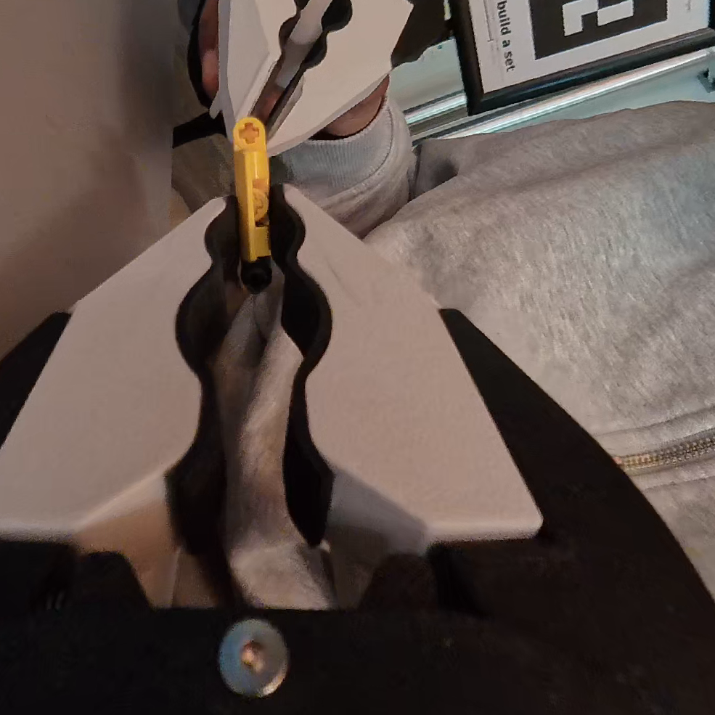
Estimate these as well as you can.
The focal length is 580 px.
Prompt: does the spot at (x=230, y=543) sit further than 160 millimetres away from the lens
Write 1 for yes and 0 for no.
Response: 1

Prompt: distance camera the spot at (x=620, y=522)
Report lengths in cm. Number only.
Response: 7.5

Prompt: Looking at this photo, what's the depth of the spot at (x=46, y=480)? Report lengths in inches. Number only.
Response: 2.7

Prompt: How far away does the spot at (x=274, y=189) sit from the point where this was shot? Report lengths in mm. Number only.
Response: 128

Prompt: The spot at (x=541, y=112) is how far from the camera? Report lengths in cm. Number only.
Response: 289.0

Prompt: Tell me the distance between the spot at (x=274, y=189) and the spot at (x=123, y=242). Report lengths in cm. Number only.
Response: 7.9

